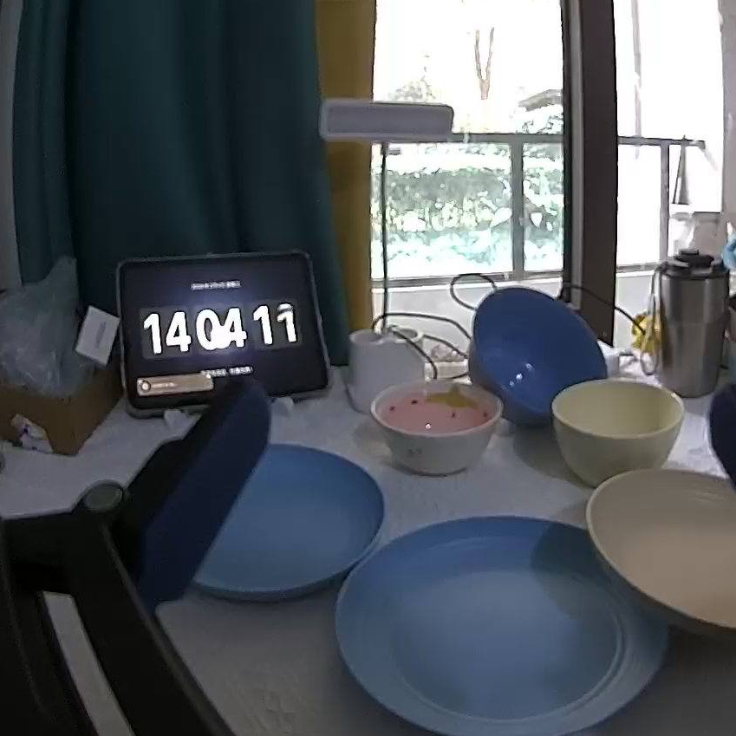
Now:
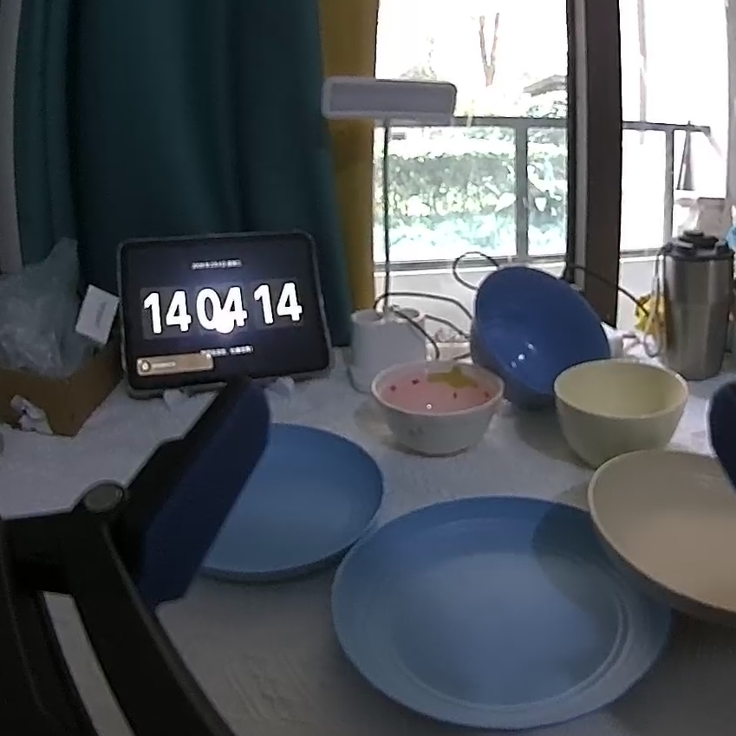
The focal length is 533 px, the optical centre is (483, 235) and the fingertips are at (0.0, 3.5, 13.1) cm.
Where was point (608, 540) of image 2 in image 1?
[605, 557]
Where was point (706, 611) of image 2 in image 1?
[703, 626]
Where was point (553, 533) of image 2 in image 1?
[551, 551]
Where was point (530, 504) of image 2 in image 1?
[528, 522]
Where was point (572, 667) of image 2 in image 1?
[570, 681]
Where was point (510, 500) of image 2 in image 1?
[508, 519]
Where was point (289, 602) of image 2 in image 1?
[293, 619]
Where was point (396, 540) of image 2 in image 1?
[397, 558]
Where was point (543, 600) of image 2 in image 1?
[541, 616]
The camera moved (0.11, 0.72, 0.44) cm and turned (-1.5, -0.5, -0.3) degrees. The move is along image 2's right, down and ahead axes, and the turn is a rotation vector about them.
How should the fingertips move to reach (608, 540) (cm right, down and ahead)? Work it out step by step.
In image 1: (605, 557)
Lens distortion: too large to triangulate
Depth ≈ 24.8 cm
Right of the camera ≈ 6.7 cm
Down from the camera ≈ 16.5 cm
From the fingertips = (right, down, depth) - fingertips = (6.7, 16.5, 24.8) - (0.0, 3.5, 13.1) = (6.7, 13.0, 11.7) cm
Between the fingers? no
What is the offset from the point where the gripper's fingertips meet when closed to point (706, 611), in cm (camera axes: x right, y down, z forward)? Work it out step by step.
In image 1: (703, 626)
Lens distortion: too large to triangulate
Depth ≈ 19.6 cm
Right of the camera ≈ 11.0 cm
Down from the camera ≈ 18.5 cm
From the fingertips = (right, down, depth) - fingertips = (11.0, 18.5, 19.6) - (0.0, 3.5, 13.1) = (11.0, 15.0, 6.5) cm
Between the fingers? no
